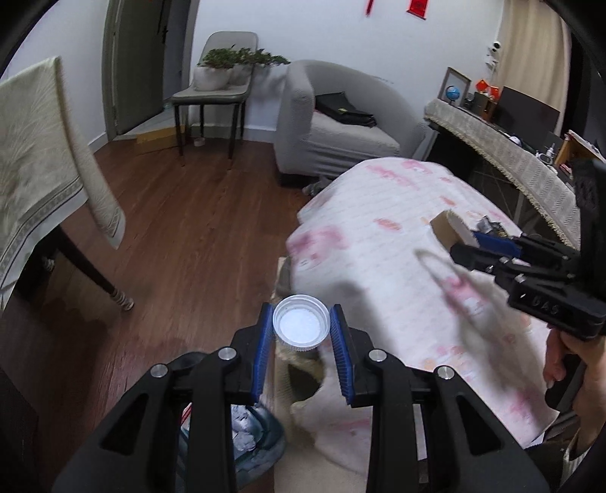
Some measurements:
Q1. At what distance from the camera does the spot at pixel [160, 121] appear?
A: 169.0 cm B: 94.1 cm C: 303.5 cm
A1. A

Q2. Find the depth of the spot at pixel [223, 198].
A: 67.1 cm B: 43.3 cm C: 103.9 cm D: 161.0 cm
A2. C

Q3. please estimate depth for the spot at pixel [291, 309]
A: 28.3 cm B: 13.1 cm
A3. B

